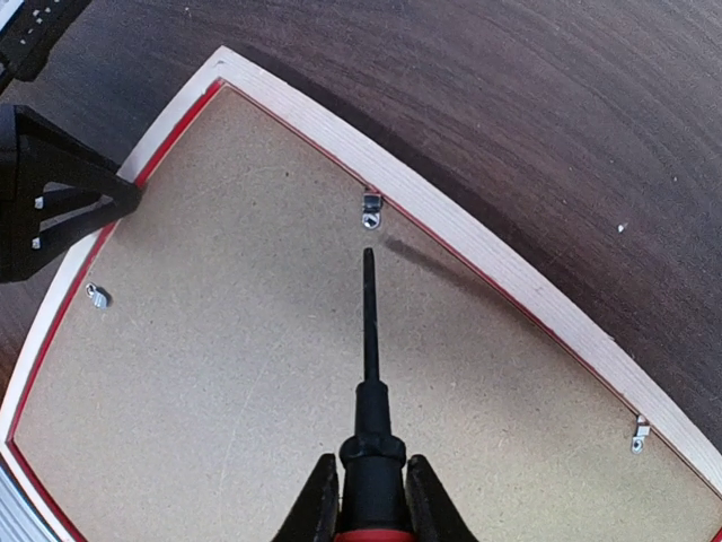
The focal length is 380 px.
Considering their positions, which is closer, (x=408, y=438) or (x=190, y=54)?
(x=408, y=438)

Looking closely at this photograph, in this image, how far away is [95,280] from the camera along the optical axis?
0.605 feet

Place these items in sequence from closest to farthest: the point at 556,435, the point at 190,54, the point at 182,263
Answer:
the point at 556,435 → the point at 182,263 → the point at 190,54

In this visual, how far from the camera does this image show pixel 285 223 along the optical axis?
174 mm

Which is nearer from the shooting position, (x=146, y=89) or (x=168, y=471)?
(x=168, y=471)

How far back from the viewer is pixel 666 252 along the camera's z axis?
163mm

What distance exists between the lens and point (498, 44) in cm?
18.3

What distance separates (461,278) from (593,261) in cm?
7.2

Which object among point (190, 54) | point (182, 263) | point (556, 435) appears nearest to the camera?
point (556, 435)

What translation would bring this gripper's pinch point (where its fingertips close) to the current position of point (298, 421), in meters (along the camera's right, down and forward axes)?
(-0.033, 0.015, 0.072)

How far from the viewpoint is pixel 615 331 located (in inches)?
6.40

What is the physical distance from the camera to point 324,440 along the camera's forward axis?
0.532ft

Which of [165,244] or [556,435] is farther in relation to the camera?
[165,244]

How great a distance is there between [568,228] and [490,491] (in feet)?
0.433

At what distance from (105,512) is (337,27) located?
1.101 feet

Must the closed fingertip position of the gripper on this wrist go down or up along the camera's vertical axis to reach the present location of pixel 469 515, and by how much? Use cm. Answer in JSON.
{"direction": "down", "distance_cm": 6.3}

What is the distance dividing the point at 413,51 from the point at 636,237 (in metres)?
0.157

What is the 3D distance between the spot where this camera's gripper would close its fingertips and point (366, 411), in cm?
1.8

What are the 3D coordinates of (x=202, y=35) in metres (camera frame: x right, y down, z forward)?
(-0.108, -0.154, 0.204)

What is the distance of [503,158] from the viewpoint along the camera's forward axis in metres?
0.177

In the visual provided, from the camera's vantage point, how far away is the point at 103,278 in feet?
0.603

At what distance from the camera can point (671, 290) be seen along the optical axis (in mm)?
160

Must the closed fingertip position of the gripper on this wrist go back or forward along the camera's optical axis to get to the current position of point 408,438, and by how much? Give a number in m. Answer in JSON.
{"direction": "forward", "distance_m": 0.067}

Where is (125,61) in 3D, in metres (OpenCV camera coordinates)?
(-0.175, -0.150, 0.211)

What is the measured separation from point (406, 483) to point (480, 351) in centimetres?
8.9

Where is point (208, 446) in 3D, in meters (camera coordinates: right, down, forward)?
(-0.080, 0.090, 0.168)

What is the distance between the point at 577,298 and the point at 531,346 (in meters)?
0.036
